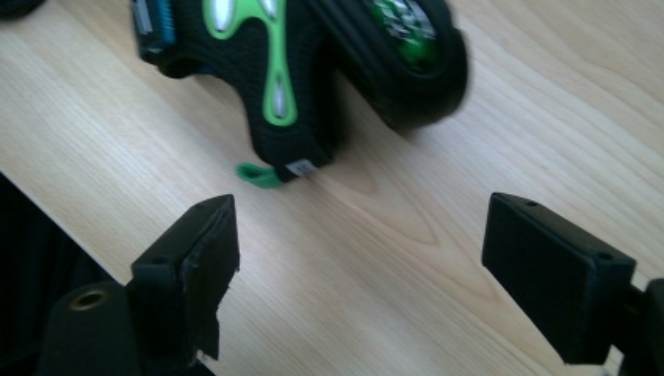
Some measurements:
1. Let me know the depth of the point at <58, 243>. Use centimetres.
17.6 centimeters
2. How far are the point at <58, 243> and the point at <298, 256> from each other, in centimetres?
12.6 centimeters
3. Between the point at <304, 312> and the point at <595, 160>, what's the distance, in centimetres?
16.2 centimeters
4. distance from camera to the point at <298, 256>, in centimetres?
16.7 centimeters
